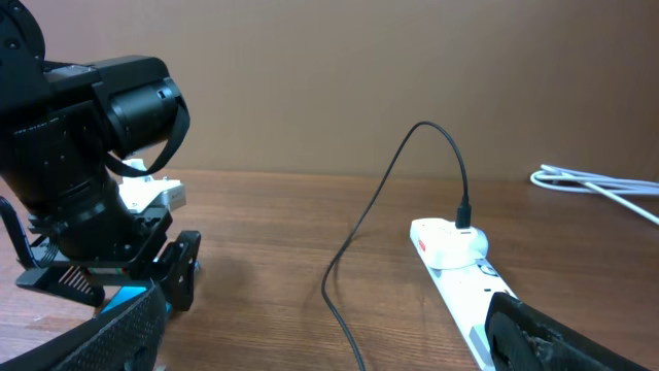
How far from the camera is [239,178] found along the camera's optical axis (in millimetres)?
631

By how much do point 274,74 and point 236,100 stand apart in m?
0.09

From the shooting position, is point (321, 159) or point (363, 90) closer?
point (363, 90)

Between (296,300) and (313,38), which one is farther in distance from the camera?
(313,38)

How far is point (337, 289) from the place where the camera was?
1.196 ft

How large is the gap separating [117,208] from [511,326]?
0.28 m

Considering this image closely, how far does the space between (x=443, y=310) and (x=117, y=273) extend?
0.978 ft

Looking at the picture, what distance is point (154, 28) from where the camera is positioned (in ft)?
1.85

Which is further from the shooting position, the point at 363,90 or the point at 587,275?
the point at 363,90

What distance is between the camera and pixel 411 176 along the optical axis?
636 millimetres

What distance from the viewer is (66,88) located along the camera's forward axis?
0.701 ft

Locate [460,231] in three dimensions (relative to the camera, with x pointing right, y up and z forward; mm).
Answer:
(146, -50, 362)

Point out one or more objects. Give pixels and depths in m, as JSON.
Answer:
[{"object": "plain tan wall", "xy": [412, 82], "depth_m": 0.565}]

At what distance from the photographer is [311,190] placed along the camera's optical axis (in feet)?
1.92

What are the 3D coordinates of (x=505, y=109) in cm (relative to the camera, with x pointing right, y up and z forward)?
(30.8, 12.9, 57.1)

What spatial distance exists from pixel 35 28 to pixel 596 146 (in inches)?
29.87

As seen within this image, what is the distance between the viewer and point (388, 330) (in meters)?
0.32

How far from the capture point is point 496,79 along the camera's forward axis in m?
0.55
